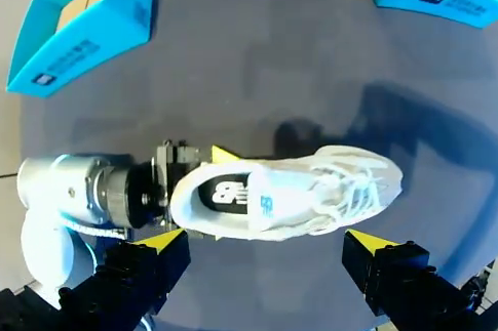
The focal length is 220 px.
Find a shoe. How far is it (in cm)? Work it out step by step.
Position in the image: (329, 190)
Endpoints: (281, 160), (292, 236)
Apparent size = √((292 − 281)² + (236 − 160)²) = 77 px
True size ≈ 7.7 cm
Distance from the camera = focal length × true size ÷ apparent size = 220 × 7.7 ÷ 77 = 22.0 cm
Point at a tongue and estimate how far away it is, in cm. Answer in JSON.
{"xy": [278, 197], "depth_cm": 20.6}
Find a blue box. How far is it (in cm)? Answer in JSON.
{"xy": [127, 2], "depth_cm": 21.5}
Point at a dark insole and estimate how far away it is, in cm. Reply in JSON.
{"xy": [224, 194], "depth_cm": 26.7}
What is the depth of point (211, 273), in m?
0.32
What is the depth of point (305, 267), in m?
0.31
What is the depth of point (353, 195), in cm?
21.6
